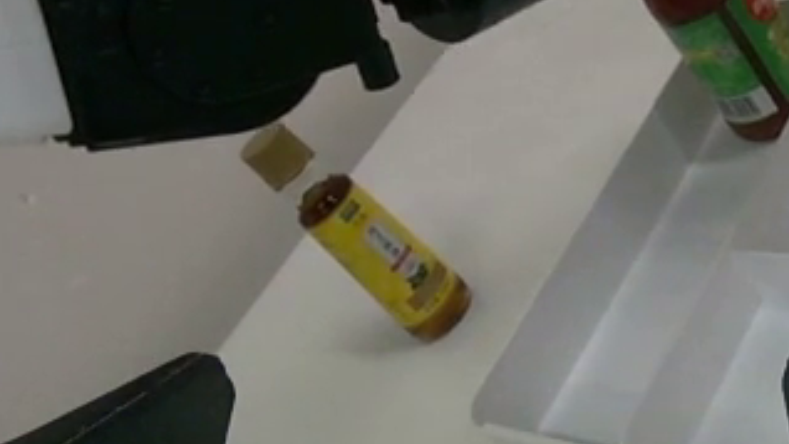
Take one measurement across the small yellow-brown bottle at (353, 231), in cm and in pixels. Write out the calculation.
Physical size ~ 3.7 cm
Endpoints: (331, 254), (380, 205)
Size in pixels = sqrt((380 - 331)**2 + (254 - 205)**2) = 69 px
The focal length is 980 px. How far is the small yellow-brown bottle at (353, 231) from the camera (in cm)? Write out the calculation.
Distance from the camera = focal length * physical size / size in pixels = 980 * 3.7 / 69 = 52.6 cm
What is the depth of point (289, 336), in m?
0.69
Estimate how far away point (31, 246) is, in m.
0.71
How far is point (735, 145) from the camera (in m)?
0.51
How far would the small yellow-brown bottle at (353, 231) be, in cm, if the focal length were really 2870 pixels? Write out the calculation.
Distance from the camera = focal length * physical size / size in pixels = 2870 * 3.7 / 69 = 153.9 cm
